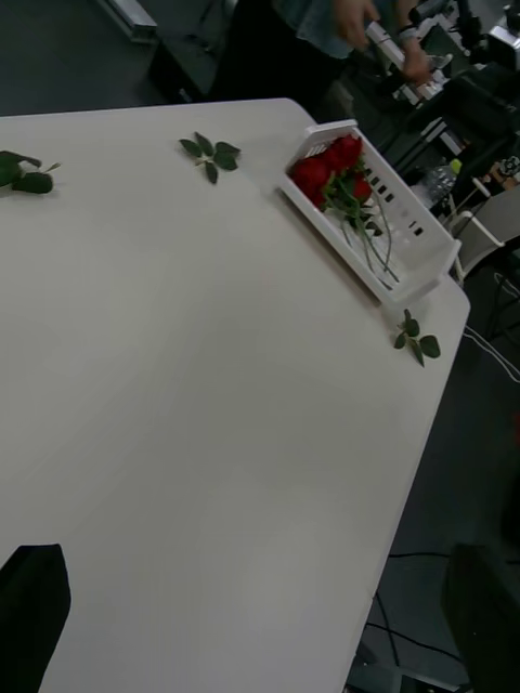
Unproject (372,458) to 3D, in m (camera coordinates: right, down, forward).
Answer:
(0.162, 0.159, 0.600)

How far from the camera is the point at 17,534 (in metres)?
0.326

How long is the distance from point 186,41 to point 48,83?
1.043 metres

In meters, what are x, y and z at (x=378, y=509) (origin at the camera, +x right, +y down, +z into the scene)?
(0.160, 0.215, 0.558)

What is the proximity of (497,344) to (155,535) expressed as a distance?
3.278 metres

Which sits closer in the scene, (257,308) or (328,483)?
(328,483)

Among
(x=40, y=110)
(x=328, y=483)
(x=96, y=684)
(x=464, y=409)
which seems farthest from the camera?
(x=464, y=409)

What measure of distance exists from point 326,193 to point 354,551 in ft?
2.068

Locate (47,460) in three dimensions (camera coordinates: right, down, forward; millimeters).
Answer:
(-181, 98, 363)

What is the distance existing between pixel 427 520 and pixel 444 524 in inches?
4.32

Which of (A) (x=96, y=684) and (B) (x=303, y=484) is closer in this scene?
(A) (x=96, y=684)

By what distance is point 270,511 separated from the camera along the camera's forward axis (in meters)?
0.464

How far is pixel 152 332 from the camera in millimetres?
491

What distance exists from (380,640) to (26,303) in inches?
60.42

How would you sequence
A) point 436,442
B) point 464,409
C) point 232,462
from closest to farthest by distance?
point 232,462 → point 436,442 → point 464,409

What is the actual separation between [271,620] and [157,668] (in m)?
0.117

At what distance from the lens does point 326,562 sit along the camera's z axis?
0.473 metres

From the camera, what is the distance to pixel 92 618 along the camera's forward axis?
326mm

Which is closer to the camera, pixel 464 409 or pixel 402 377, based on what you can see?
pixel 402 377

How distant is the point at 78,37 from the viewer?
203.0 centimetres

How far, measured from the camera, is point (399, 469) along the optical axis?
2.041 ft

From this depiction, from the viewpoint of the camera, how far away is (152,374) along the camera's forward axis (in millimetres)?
465

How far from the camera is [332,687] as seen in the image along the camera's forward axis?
40.7cm
